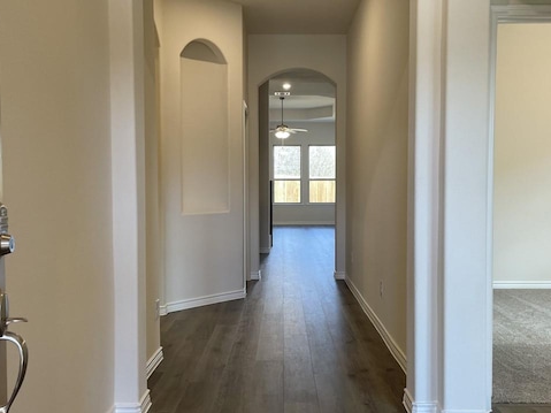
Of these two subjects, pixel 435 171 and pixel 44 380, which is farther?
pixel 435 171

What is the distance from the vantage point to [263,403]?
9.37 feet

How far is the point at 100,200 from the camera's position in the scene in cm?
232

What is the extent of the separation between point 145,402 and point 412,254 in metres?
1.62

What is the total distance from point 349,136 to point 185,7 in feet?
7.84

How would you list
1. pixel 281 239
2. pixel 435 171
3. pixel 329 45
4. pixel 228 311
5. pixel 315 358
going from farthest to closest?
pixel 281 239 > pixel 329 45 > pixel 228 311 > pixel 315 358 > pixel 435 171

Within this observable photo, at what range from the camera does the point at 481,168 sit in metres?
2.36

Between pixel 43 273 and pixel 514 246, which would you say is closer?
pixel 43 273

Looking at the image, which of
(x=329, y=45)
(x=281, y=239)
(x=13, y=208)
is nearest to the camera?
(x=13, y=208)

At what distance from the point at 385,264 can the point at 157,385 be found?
6.15 feet

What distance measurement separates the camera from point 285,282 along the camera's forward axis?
21.1 ft

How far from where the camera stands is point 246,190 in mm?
6221

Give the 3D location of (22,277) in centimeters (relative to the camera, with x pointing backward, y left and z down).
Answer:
(-155, 77, 22)

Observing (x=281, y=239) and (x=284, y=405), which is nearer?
(x=284, y=405)

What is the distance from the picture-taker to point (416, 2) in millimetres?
2496

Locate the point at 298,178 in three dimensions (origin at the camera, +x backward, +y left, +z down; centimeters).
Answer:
(-1469, -68, -81)

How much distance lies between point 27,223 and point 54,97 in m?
0.48

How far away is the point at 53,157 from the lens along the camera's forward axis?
5.84ft

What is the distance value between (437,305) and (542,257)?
3910 mm

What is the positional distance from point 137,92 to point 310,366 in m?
2.11

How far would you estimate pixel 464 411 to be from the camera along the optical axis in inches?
94.0

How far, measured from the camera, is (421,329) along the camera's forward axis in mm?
2524

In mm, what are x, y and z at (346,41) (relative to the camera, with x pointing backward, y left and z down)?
(-6339, -907, -2087)
